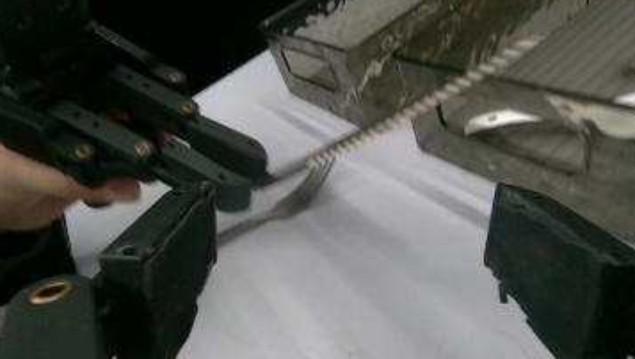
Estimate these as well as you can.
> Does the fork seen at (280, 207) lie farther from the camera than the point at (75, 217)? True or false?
false
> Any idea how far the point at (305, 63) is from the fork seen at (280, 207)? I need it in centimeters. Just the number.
13.1
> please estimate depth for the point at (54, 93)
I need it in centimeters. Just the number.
16.5
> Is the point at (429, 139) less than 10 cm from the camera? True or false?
false
